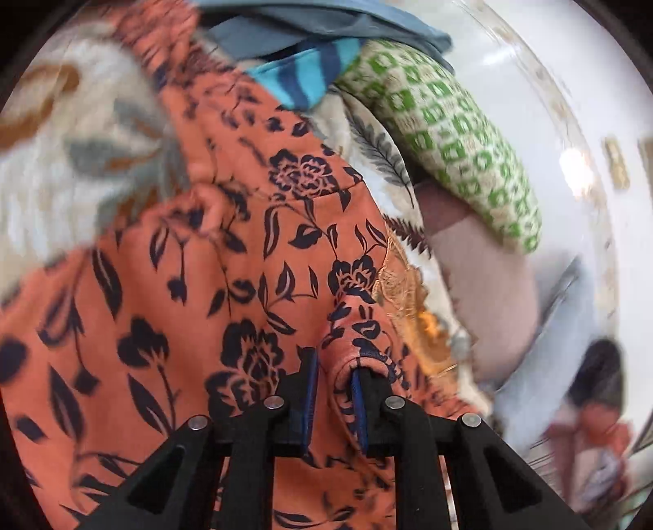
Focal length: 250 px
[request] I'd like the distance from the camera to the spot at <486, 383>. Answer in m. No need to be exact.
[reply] 0.50
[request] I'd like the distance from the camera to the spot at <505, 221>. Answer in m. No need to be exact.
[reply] 0.42
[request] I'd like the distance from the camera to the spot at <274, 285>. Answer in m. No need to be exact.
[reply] 0.15
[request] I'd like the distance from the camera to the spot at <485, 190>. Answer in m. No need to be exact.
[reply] 0.40
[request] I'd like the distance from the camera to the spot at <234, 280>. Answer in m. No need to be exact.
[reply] 0.13
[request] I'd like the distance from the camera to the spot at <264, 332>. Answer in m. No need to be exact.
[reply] 0.14
